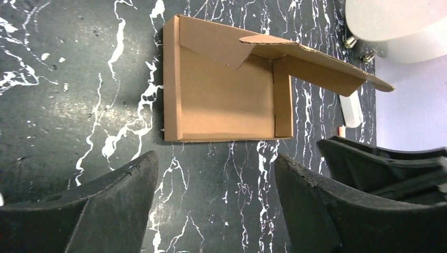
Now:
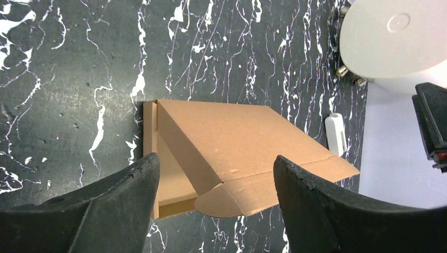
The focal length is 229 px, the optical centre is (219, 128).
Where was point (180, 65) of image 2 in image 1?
[197, 0]
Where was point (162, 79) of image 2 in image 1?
[180, 9]
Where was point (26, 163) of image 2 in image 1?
[42, 58]
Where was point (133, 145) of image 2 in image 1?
[153, 67]
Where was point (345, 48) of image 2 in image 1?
[350, 15]
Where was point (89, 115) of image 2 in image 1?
[109, 25]
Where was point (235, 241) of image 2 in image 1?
[260, 198]
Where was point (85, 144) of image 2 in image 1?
[104, 54]
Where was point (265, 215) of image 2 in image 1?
hidden
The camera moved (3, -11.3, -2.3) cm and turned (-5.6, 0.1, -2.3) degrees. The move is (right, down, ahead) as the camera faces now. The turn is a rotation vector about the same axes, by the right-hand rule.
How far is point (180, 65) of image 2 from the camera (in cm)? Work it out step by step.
Same point in image 1: (197, 0)
Lens distortion: small
With the camera's turn undone = (197, 0) rotated by (5.6, -0.1, 2.3) degrees = (201, -32)
Parallax in y = -32 − 65 = -97 px
Pixels from centre = -32 − 128 = -160 px
Depth = (focal length × move down − pixels from centre × move ahead) / parallax = (229 × (-11.3) − (-160) × (-2.3)) / (-97) = (-2587.7 − 368) / (-97) = -2955.7 / (-97) = 30.5 cm
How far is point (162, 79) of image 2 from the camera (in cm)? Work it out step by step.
Same point in image 1: (180, 9)
Lens distortion: small
With the camera's turn undone = (180, 9) rotated by (5.6, -0.1, 2.3) degrees = (183, -23)
Parallax in y = -23 − 79 = -102 px
Pixels from centre = -23 − 128 = -151 px
Depth = (focal length × move down − pixels from centre × move ahead) / parallax = (229 × (-11.3) − (-151) × (-2.3)) / (-102) = (-2587.7 − 347.3) / (-102) = -2935 / (-102) = 28.8 cm
